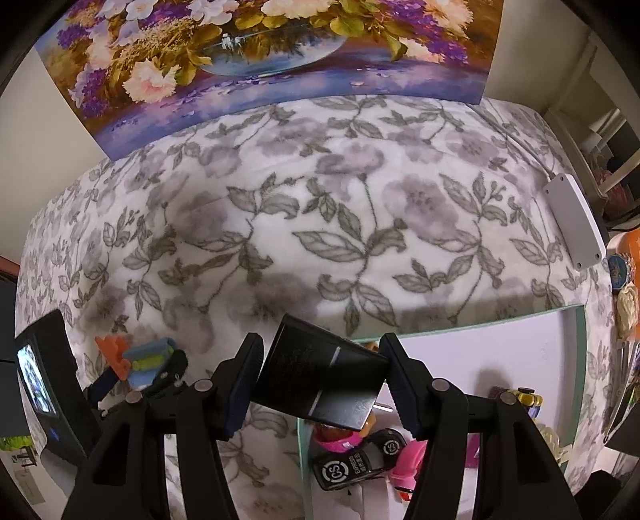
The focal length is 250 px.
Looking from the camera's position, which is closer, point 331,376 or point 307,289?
point 331,376

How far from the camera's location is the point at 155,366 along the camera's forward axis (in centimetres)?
17.6

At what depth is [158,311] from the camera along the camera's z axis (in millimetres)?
205

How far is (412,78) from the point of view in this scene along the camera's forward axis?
0.217m

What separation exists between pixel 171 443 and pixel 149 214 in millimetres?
255

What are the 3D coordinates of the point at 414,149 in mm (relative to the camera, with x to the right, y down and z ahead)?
(98, -129, 214)

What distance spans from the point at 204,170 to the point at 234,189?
0.056m

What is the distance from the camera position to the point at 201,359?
19.2cm

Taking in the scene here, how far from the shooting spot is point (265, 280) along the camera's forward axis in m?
0.196

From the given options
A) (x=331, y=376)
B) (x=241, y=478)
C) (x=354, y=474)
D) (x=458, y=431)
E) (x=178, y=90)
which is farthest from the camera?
(x=178, y=90)

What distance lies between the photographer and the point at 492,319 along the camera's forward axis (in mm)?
179

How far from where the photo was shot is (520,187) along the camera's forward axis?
0.660 feet

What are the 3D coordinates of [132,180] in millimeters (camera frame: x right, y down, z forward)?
(-261, -133, 252)

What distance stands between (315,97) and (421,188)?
0.584 feet

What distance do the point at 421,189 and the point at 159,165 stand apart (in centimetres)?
31.6

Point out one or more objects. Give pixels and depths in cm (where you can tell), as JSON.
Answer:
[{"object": "flower painting", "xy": [271, 59]}, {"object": "black toy car", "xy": [360, 459], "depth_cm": 13.2}, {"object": "flat black box", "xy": [316, 379], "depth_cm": 9.0}]

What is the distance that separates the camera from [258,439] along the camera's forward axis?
0.172 meters

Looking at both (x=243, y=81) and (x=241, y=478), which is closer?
(x=241, y=478)
